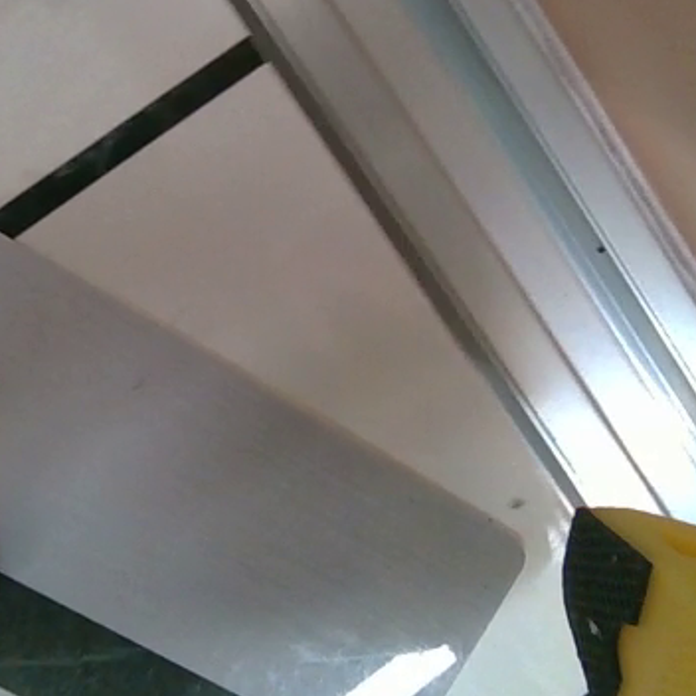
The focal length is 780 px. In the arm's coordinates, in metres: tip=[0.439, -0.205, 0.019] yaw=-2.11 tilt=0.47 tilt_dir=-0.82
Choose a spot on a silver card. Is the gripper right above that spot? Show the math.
Silver card: pixel (180, 475)
Going straight down, the gripper lands at: (268, 534)
Offset right in the image ≈ -0.011 m
Offset up in the image ≈ 0.007 m
Image right, in the arm's axes = (cos(yaw), sin(yaw)) = (cos(-2.11), sin(-2.11)) = (-0.513, -0.858)
Image up, in the arm's axes = (-sin(yaw), cos(yaw)) = (0.858, -0.513)
Move = offset right × image right + offset up × image up = -0.011 × (-0.513, -0.858) + 0.007 × (0.858, -0.513) = (0.012, 0.006) m
Target = tip + move = (0.439, -0.205) + (0.012, 0.006) = (0.451, -0.199) m
Distance to move = √(0.012² + 0.006²) = 0.013 m
Lined up (within 0.02 m)? 0.013 < 0.02, so yes
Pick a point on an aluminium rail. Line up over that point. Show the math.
Aluminium rail: pixel (418, 119)
Going straight down, the gripper lands at: (268, 534)
Offset right in the image ≈ 0.021 m
Offset up in the image ≈ 0.052 m
Image right, in the arm's axes = (cos(yaw), sin(yaw)) = (cos(-2.11), sin(-2.11)) = (-0.513, -0.858)
Image up, in the arm's axes = (-sin(yaw), cos(yaw)) = (0.858, -0.513)
Move = offset right × image right + offset up × image up = 0.021 × (-0.513, -0.858) + 0.052 × (0.858, -0.513) = (0.034, -0.045) m
Target = tip + move = (0.439, -0.205) + (0.034, -0.045) = (0.473, -0.250) m
Distance to move = √(0.034² + (-0.045)²) = 0.056 m
Lined up before the move (within 0.02 m)? 0.056 ≥ 0.02, so no
